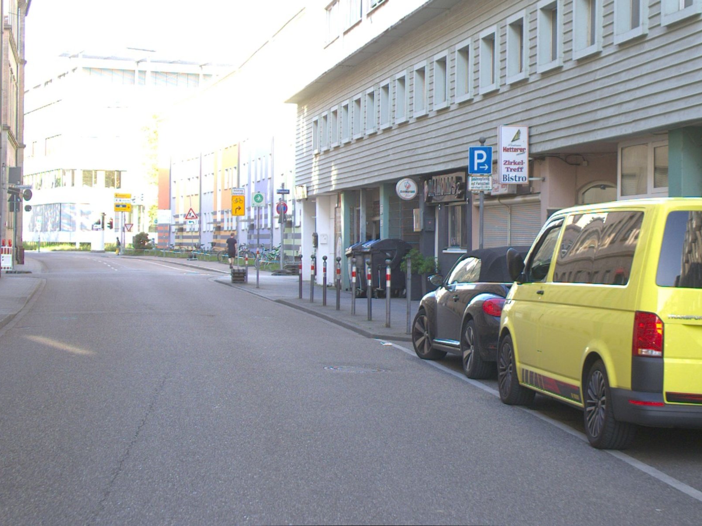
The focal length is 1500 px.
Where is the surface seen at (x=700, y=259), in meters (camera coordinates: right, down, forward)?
(2.43, -0.02, 10.43)

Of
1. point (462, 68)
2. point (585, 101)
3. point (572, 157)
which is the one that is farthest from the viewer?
point (462, 68)

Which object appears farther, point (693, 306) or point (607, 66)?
point (607, 66)

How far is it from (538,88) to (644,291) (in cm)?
1588

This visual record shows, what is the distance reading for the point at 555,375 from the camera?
12751 mm

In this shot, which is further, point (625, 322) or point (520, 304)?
point (520, 304)

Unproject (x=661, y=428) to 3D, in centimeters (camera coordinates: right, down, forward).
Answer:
(214, 113, 1032)

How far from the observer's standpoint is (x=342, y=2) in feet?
159

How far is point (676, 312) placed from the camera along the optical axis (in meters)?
10.4

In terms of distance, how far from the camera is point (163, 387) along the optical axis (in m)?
15.1

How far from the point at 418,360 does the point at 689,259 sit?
9.02 metres

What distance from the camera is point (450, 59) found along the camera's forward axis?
32.4 meters

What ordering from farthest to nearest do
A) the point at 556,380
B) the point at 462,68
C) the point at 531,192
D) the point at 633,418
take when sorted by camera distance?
1. the point at 462,68
2. the point at 531,192
3. the point at 556,380
4. the point at 633,418

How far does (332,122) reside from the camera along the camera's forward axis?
48357 mm

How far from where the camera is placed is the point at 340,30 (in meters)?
49.3

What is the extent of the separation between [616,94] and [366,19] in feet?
76.1

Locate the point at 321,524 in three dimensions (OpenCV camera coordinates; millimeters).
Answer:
(-156, 1391, 8035)

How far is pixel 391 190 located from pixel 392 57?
11.4 ft

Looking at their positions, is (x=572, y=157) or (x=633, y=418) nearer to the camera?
(x=633, y=418)

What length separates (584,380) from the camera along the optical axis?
11.9m

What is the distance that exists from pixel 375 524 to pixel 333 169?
40.5 m

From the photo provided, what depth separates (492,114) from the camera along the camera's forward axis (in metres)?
29.2

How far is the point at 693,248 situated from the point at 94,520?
471 centimetres
